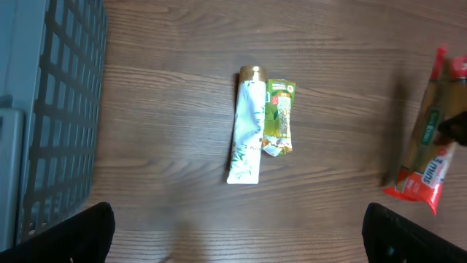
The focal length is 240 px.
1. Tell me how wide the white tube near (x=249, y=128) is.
57mm
